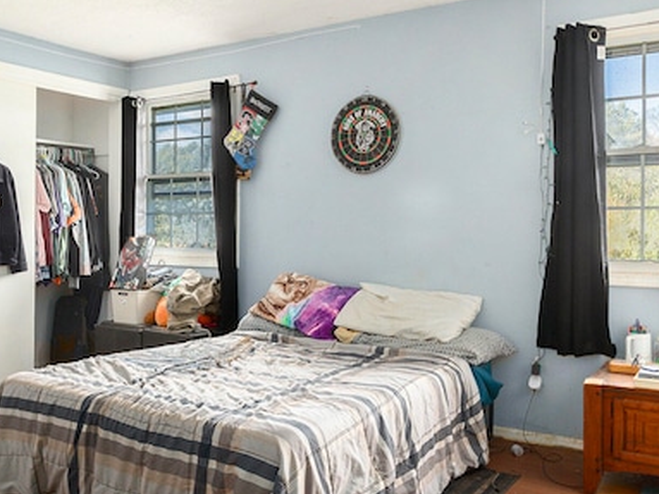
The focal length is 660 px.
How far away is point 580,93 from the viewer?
3597 mm

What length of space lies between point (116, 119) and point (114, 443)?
3681mm

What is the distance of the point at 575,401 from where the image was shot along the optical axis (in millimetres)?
3704

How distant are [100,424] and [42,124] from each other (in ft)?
12.6

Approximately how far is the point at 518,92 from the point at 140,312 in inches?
117

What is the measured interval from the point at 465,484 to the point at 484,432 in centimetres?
33

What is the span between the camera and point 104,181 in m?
5.57

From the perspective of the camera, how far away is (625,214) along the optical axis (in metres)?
3.70

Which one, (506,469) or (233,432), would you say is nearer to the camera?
(233,432)

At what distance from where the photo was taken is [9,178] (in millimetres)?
4620

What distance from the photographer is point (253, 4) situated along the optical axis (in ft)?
13.4

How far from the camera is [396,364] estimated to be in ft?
10.9

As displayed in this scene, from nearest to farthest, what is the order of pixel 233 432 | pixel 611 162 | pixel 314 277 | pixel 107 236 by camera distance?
pixel 233 432
pixel 611 162
pixel 314 277
pixel 107 236

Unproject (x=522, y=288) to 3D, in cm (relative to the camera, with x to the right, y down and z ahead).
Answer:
(111, 24, 387)

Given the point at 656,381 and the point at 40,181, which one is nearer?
the point at 656,381

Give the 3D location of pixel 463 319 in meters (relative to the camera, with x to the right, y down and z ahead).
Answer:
(0.75, 0.41, 3.75)

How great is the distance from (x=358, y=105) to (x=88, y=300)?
114 inches

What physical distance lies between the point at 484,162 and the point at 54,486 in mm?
2869

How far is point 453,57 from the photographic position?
13.3ft

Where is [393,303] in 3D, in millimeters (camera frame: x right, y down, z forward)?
(374, 338, 3920)

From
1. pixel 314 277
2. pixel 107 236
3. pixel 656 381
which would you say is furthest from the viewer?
pixel 107 236

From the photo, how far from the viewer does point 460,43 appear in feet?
13.3

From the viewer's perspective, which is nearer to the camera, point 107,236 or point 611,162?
point 611,162
